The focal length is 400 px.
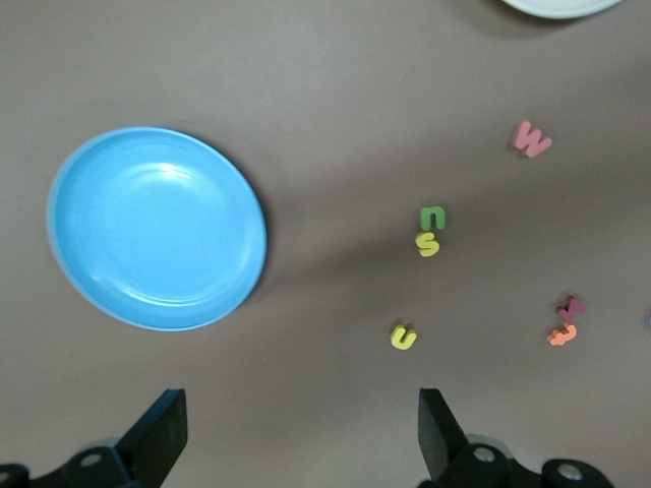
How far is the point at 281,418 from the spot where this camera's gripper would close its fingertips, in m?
0.33

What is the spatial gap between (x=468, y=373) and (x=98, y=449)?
423 millimetres

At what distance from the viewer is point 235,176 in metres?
0.35

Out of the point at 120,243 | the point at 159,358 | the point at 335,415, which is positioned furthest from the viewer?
the point at 335,415

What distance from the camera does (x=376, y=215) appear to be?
39.2 cm

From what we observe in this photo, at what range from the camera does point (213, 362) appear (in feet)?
1.44

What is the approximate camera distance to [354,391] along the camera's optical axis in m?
0.46

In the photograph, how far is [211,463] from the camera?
1.585 ft

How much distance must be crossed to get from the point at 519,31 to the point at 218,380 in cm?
46.2

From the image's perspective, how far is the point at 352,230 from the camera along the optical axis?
39.6 cm

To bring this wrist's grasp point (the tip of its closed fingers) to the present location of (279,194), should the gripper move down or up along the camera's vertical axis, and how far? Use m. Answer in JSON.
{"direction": "up", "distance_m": 0.114}

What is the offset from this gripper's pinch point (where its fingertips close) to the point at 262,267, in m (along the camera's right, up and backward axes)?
(-0.057, 0.042, -0.241)

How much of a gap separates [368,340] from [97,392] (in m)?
0.32

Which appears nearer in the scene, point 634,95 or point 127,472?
point 127,472

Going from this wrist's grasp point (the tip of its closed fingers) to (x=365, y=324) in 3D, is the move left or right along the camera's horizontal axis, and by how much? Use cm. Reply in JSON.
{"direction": "right", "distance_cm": 5.1}

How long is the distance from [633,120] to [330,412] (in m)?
0.44

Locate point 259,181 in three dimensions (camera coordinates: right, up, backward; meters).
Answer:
(-0.066, 0.064, -0.378)

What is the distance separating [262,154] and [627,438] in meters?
0.56

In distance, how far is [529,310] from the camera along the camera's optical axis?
43.0 centimetres

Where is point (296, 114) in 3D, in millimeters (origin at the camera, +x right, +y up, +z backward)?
(-29, 123, -360)

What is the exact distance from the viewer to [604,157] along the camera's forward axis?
0.38 m

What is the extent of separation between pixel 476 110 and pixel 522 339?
25.6cm

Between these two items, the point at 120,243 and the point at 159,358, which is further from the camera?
the point at 159,358

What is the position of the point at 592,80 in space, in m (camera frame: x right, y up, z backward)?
(0.242, 0.154, -0.358)

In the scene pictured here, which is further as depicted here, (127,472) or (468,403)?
(468,403)

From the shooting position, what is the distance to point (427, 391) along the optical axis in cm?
14.4

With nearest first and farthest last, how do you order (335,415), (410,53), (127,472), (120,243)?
(127,472) < (410,53) < (120,243) < (335,415)
